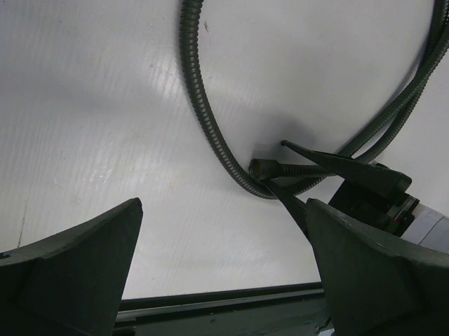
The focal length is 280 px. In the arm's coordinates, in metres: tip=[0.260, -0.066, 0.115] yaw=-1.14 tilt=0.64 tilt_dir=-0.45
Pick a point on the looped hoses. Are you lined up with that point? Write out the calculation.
Looped hoses: pixel (203, 105)
Where the gripper would land, going straight down: (164, 143)
Offset right in the picture ~ 0.031 m
Offset up in the picture ~ 0.030 m
Picture right, in the arm's axes = (cos(yaw), sin(yaw)) = (cos(-1.14), sin(-1.14)) = (0.418, -0.909)
Picture up, in the arm's axes = (-sin(yaw), cos(yaw)) = (0.909, 0.418)
Move = offset right * picture right + offset up * picture up = 0.031 * (0.418, -0.909) + 0.030 * (0.909, 0.418) = (0.040, -0.016) m
New position = tip + move = (0.260, -0.066) + (0.040, -0.016) = (0.300, -0.082) m
Distance to move = sqrt(0.040**2 + (-0.016)**2) = 0.043 m
Lined up (within 0.02 m)? 0.043 >= 0.02, so no
